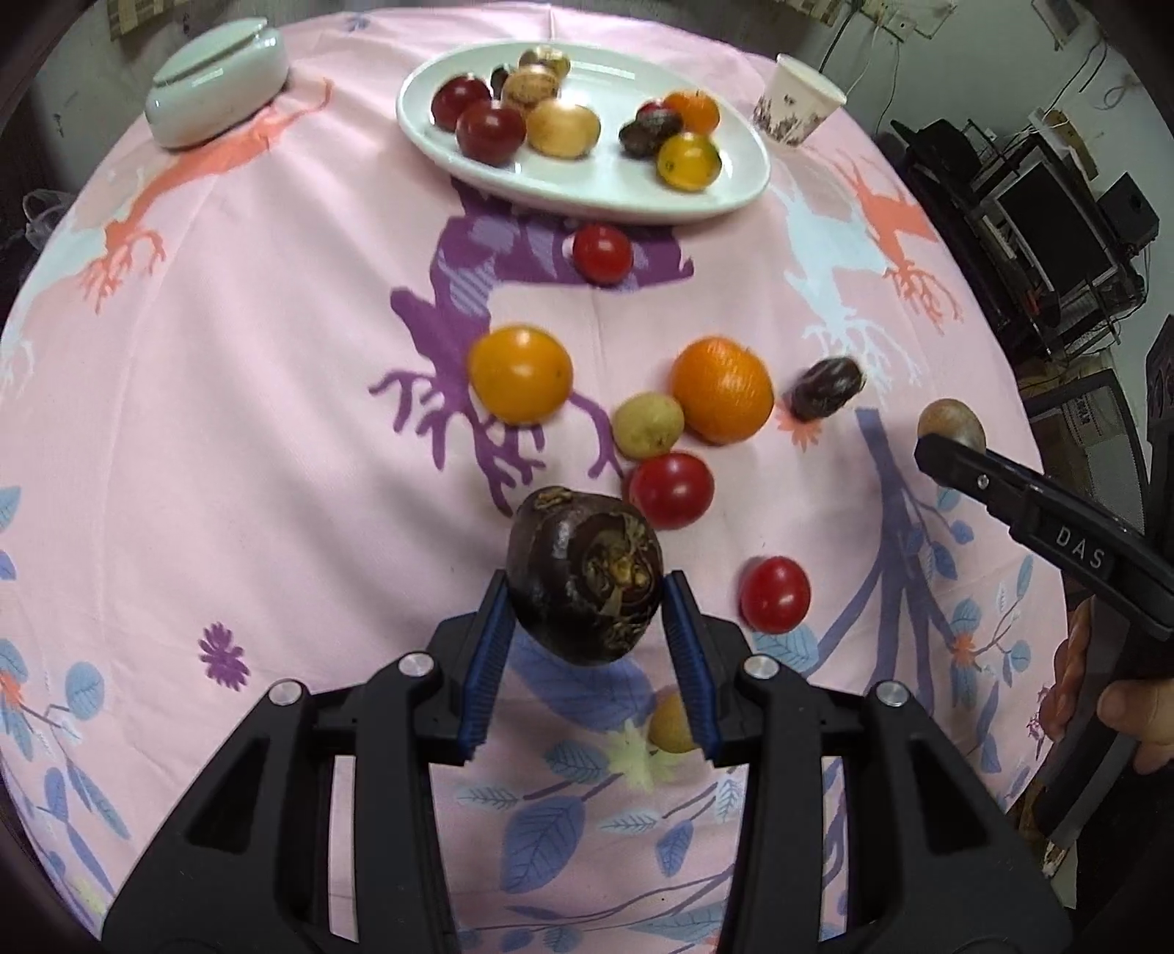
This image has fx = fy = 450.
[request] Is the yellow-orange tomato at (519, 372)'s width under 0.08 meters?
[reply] Yes
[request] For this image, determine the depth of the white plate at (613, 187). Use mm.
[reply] 233 millimeters
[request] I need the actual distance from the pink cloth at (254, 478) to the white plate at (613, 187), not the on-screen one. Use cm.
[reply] 24 centimeters
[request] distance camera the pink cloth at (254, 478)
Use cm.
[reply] 15 centimeters
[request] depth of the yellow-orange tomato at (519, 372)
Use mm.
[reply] 157 millimeters
